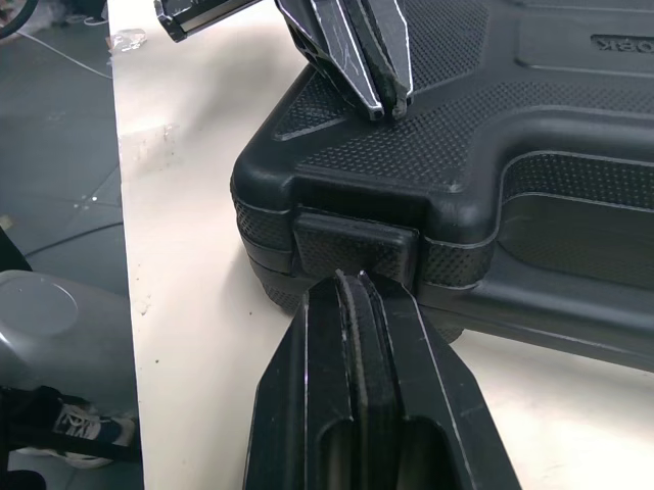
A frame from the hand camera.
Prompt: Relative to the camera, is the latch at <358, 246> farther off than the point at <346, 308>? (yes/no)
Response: Yes

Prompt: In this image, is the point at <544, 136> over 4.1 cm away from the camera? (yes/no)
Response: Yes

